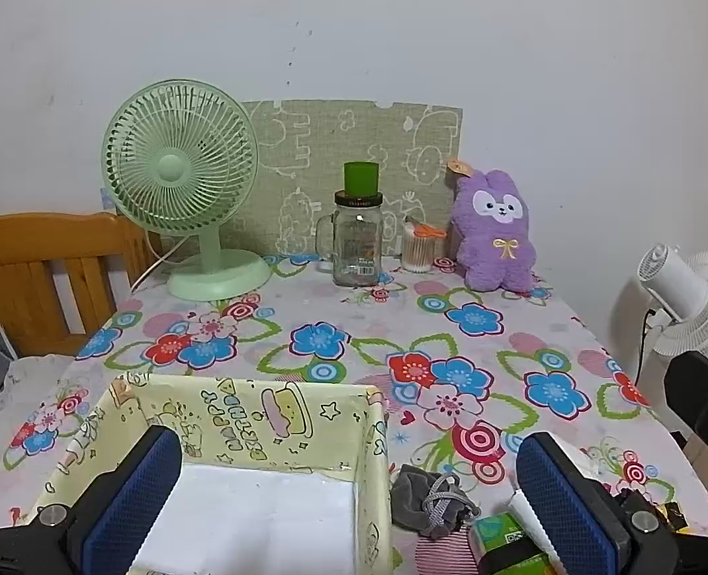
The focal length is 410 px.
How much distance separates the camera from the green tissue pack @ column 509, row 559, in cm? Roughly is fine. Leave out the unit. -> 21
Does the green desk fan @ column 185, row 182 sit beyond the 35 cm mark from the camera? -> yes
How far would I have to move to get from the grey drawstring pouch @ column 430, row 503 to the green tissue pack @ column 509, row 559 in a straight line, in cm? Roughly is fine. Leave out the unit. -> 7
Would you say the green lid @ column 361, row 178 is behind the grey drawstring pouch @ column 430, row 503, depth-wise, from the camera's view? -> yes
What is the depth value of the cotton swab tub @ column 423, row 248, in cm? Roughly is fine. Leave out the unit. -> 68
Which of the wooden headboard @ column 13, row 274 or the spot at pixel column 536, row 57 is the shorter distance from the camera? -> spot at pixel column 536, row 57
